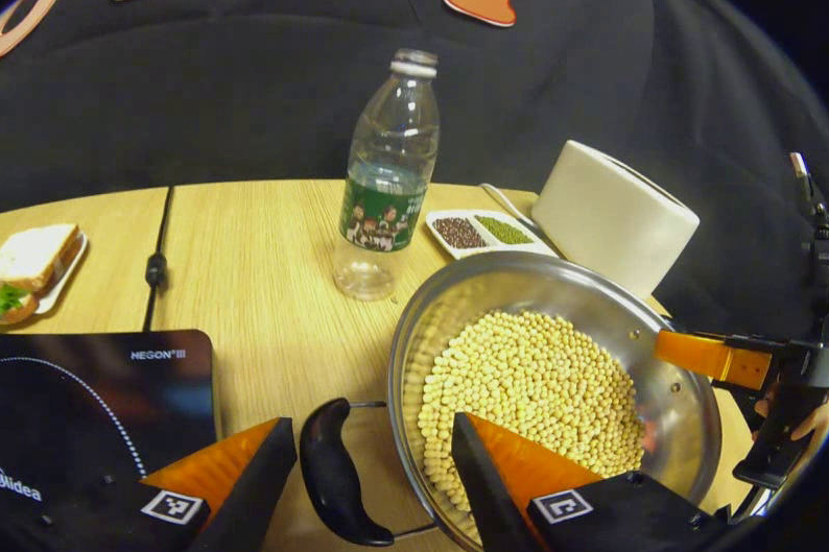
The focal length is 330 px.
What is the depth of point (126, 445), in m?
0.112
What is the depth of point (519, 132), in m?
0.463
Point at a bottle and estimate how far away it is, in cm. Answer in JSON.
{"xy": [396, 137], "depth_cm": 20.4}
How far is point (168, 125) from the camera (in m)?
0.352
